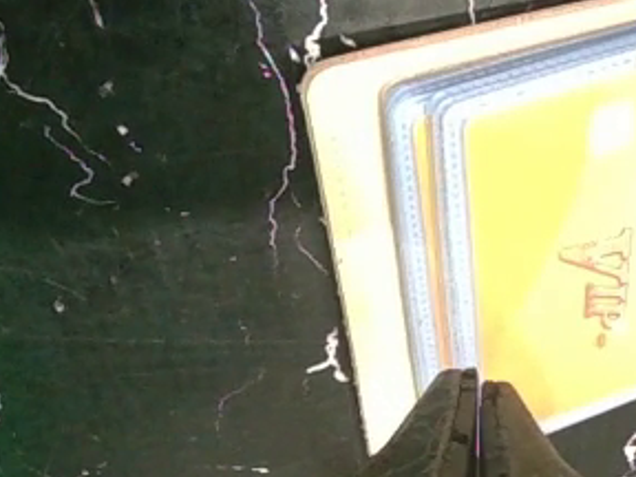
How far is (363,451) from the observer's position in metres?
0.222

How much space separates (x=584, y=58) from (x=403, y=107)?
0.030 metres

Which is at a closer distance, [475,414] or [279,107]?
[475,414]

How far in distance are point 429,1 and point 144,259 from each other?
0.066m

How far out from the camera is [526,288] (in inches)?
7.00

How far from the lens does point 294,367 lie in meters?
0.198

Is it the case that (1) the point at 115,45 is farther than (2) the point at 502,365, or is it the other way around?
(2) the point at 502,365

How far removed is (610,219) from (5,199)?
0.102 metres

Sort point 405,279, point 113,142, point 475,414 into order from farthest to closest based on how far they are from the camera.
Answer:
point 405,279
point 113,142
point 475,414

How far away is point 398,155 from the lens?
15.6 centimetres

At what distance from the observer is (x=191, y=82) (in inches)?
5.99

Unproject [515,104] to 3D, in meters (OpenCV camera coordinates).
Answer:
(0.032, -0.021, 0.150)

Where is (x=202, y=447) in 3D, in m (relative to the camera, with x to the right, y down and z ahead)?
(-0.024, 0.044, 0.208)

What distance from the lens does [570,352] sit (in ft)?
0.634

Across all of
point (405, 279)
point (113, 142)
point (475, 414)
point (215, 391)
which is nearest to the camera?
point (475, 414)

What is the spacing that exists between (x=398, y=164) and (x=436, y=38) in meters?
0.021

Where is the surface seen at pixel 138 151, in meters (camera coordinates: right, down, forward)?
(-0.027, -0.014, 0.158)

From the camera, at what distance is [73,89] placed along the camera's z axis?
0.149 meters

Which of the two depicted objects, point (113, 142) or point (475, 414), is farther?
point (113, 142)

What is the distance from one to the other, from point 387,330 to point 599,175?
0.171 feet

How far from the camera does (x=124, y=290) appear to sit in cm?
17.6

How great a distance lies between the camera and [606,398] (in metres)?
0.209

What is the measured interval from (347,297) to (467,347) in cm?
2.6
